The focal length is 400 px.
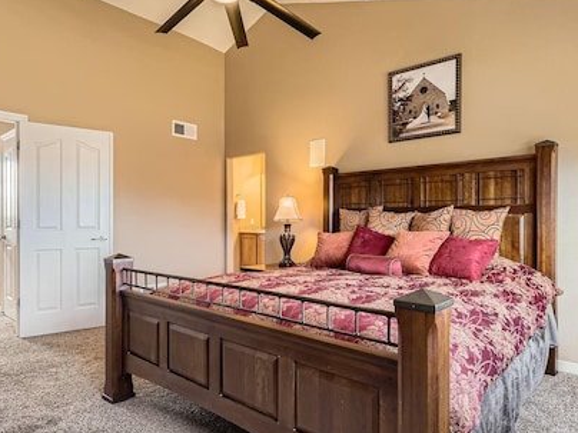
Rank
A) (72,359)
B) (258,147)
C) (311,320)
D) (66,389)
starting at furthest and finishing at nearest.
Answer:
1. (258,147)
2. (72,359)
3. (66,389)
4. (311,320)

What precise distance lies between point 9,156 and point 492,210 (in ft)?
16.9

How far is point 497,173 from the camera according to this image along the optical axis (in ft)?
10.8

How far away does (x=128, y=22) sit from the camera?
4.83 m

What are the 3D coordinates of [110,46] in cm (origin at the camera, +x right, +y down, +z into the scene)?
(-206, -198, 470)

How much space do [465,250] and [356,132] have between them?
201 cm

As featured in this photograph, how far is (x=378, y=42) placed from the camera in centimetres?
411

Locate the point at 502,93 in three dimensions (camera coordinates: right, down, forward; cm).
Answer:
(181, -104, 330)

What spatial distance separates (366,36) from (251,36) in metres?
1.90

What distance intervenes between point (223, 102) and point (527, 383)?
5018 mm

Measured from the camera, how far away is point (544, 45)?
3.10 metres

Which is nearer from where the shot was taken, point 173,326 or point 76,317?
point 173,326

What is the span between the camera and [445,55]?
3618 mm

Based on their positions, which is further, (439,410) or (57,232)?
(57,232)

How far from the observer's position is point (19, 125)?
13.4 feet

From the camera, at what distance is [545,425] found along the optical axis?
2.28 m

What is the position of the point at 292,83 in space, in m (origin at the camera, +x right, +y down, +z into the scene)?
(0.05, -1.66, 4.96)

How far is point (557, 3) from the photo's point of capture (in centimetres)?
302

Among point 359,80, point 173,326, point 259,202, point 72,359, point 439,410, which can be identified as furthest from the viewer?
point 259,202

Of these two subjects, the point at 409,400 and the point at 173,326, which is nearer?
the point at 409,400

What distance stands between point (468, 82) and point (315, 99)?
5.88ft

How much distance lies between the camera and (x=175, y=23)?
10.2ft

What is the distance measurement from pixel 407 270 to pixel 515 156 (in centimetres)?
136
